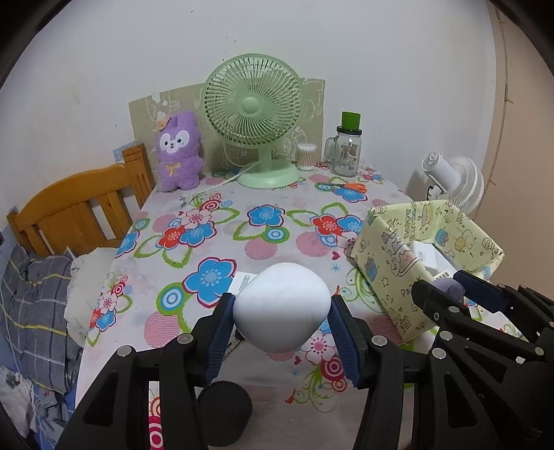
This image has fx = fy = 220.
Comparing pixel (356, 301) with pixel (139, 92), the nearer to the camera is pixel (356, 301).
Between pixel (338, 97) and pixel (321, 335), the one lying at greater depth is pixel (338, 97).
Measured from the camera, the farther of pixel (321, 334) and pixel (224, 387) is pixel (321, 334).
